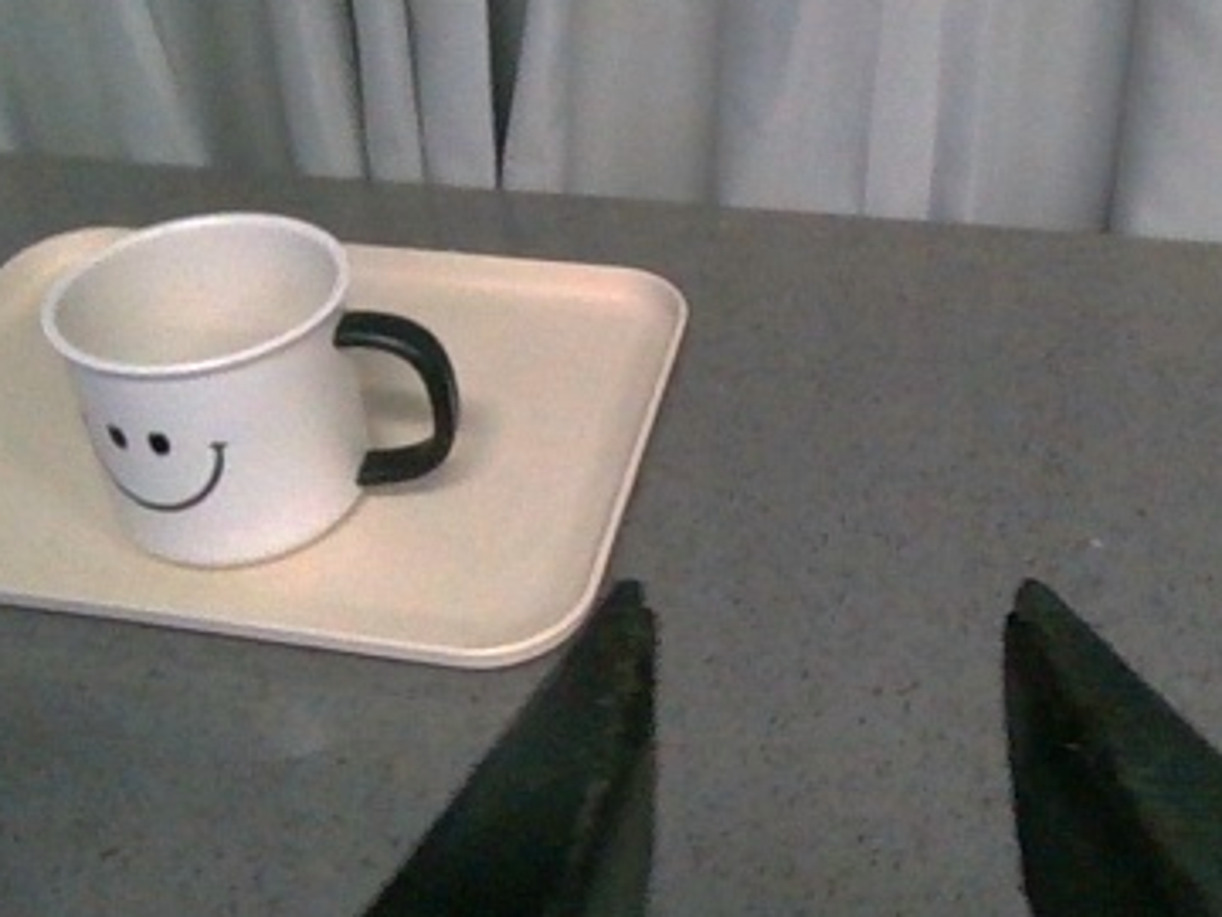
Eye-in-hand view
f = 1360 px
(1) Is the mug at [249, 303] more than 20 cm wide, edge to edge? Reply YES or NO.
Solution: NO
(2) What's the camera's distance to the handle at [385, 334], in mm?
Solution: 420
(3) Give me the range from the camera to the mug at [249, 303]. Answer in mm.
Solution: 461
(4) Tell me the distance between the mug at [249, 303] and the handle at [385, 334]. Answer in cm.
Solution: 7.1
